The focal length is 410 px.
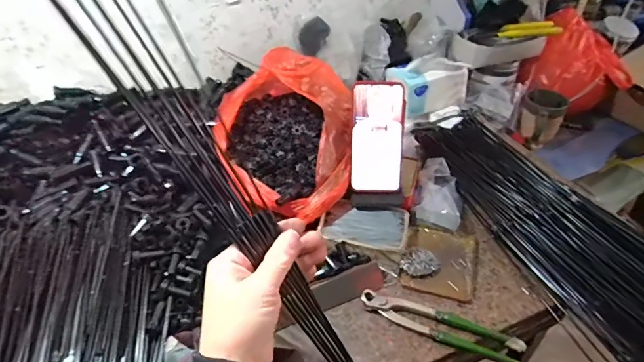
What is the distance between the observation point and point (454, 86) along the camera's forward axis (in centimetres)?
85.5

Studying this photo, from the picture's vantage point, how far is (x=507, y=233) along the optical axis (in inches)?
24.50

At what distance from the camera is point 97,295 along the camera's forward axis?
1.665ft

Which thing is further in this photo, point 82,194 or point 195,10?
point 195,10

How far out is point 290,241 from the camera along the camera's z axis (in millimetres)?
317

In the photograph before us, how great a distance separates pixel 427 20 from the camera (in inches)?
34.87

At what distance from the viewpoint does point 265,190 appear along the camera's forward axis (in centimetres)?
59.5

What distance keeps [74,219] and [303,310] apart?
1.441 feet

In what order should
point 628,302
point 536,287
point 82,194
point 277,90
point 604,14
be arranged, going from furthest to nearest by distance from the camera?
1. point 604,14
2. point 277,90
3. point 82,194
4. point 536,287
5. point 628,302

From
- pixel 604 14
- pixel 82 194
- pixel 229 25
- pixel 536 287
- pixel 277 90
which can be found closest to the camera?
pixel 536 287

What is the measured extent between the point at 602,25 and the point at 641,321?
0.83 meters

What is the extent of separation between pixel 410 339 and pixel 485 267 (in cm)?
16.7

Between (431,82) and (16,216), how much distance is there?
75.2cm

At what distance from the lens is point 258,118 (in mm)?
685

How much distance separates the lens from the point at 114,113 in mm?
762

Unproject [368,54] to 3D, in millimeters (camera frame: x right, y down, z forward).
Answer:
(99, -266, 862)

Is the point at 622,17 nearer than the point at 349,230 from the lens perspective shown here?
No

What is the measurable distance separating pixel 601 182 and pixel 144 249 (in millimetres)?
1107

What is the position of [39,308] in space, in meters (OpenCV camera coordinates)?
(-0.336, 0.152, 0.485)

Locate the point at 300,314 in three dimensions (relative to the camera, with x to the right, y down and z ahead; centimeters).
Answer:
(-1.8, 11.3, 34.6)

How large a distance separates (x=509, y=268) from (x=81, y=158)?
2.382 feet

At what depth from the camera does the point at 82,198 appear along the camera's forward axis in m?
0.64
